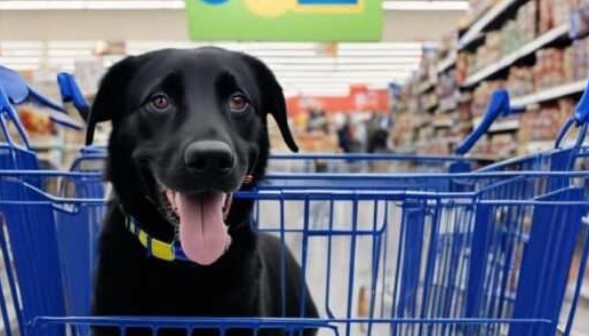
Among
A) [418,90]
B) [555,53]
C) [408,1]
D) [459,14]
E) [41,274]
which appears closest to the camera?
[41,274]

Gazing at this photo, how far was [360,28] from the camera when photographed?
979 centimetres

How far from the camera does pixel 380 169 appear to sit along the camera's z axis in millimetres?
7895

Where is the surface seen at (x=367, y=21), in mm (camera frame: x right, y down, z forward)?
(855, -1713, 9871)

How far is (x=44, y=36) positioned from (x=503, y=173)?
19456 millimetres

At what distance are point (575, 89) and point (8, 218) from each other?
154 inches

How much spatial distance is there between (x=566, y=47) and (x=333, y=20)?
15.1ft

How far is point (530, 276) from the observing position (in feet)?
4.59

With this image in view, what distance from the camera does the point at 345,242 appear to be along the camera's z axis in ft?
8.30

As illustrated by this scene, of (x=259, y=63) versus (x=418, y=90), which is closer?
(x=259, y=63)

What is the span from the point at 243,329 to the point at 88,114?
58 cm

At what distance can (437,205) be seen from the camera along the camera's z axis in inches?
45.5

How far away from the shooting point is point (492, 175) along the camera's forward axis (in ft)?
4.81

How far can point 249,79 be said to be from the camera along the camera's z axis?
156 cm

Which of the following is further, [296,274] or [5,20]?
[5,20]

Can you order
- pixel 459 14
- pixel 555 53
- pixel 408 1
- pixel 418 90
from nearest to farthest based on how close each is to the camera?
pixel 555 53 < pixel 418 90 < pixel 408 1 < pixel 459 14

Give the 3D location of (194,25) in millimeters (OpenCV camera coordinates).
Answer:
(-1145, -1633, 9712)

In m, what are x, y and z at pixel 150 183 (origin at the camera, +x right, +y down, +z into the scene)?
(-0.23, 0.02, 1.32)

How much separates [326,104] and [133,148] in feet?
76.9

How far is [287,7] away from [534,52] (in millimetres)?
4051

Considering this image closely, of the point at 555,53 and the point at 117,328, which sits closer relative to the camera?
the point at 117,328

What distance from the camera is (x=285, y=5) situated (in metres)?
9.63

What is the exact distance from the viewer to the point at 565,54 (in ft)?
16.5
